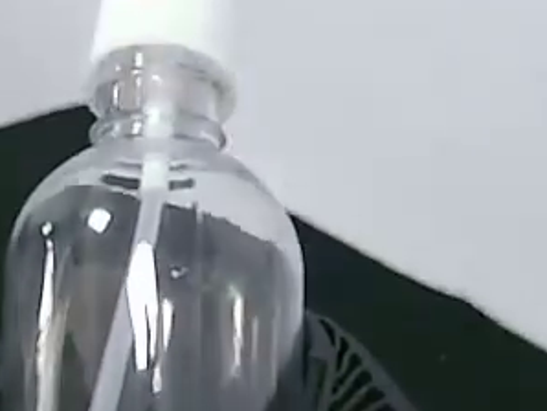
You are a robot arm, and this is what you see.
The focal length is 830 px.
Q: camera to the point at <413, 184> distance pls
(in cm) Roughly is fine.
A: 45
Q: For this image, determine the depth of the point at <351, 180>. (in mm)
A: 477
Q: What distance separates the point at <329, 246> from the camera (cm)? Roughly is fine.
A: 42
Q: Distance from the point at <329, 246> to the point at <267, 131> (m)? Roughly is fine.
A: 0.12
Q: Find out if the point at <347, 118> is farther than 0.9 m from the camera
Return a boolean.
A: False
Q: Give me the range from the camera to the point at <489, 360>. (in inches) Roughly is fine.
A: 14
